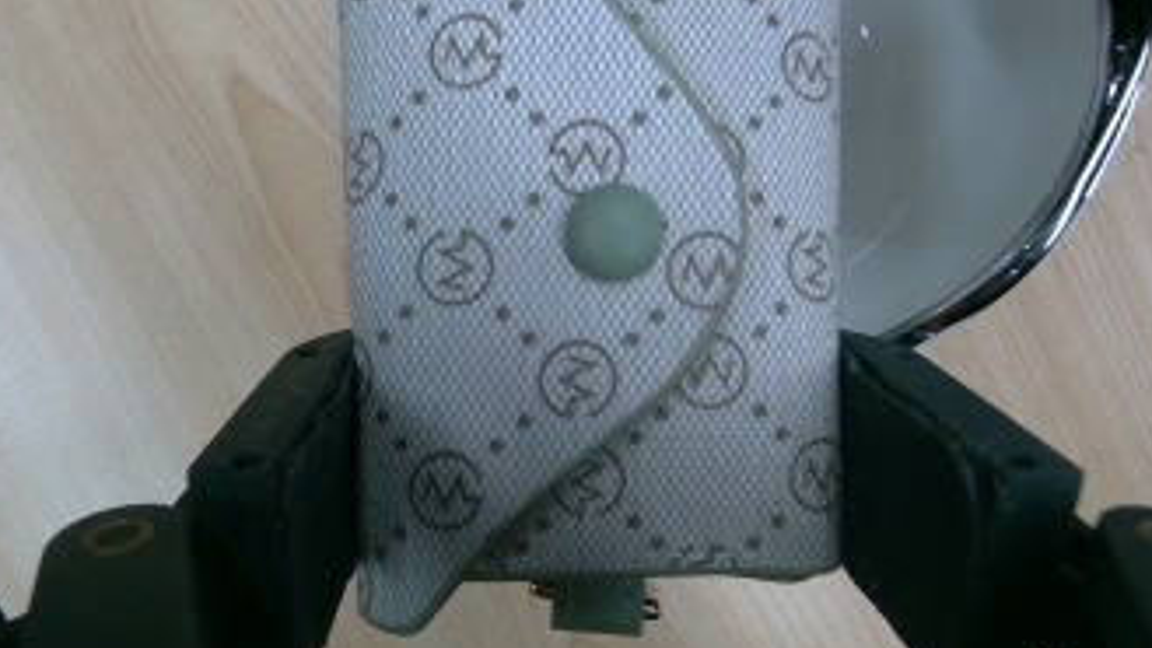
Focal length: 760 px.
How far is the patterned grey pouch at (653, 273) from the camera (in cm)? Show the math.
True size ≈ 4.9 cm
Edge pixels: (355, 273), (831, 273)
Size in pixels = 831 - 355 = 476 px
Distance from the camera = focal length · true size / size in pixels = 760 · 4.9 / 476 = 7.8 cm
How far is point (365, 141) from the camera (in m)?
0.078
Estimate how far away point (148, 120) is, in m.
0.201
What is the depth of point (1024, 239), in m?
0.114
